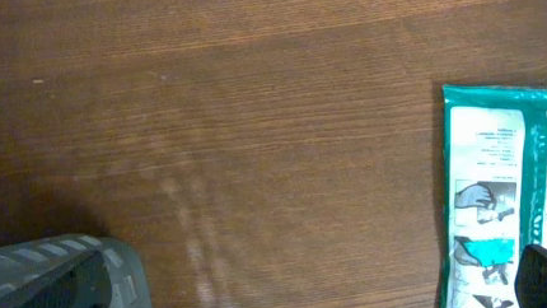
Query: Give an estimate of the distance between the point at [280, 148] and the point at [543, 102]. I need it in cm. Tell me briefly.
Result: A string stretched from the point at [280, 148] to the point at [543, 102] would measure 23.1 centimeters.
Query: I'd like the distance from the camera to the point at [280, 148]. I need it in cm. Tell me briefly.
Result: The z-distance from the camera to the point at [280, 148] is 38.0 centimeters.
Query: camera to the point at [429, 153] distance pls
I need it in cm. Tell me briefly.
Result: In this image, the depth of the point at [429, 153] is roughly 35.7 centimeters.
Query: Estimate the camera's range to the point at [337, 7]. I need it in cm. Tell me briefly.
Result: The point at [337, 7] has a depth from the camera of 36.8 centimeters.
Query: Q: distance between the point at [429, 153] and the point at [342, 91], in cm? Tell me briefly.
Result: The point at [342, 91] lies at a distance from the point at [429, 153] of about 9.5 centimeters.
